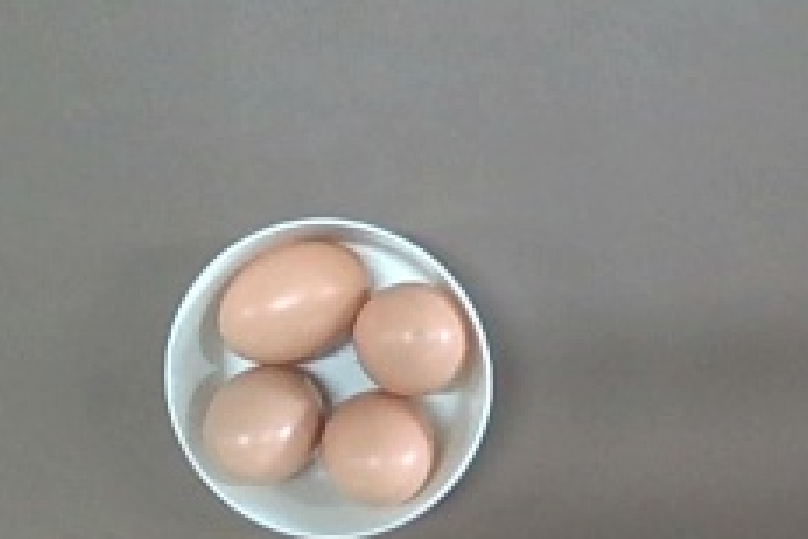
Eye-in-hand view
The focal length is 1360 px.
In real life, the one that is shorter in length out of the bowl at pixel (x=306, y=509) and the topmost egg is the topmost egg.
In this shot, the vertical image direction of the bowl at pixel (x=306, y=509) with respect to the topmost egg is down.
